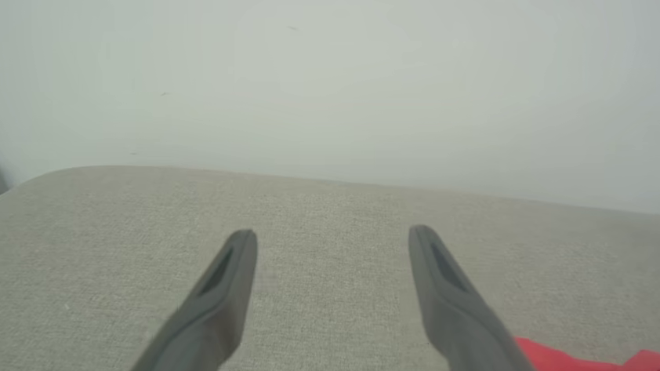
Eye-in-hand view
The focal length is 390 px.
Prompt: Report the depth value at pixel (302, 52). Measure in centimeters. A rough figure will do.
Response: It's roughly 61 cm from the lens.

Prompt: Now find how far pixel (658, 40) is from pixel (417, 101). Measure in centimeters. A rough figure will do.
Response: They're about 38 cm apart.

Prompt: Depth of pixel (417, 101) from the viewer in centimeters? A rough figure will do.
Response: 63 cm from the camera.

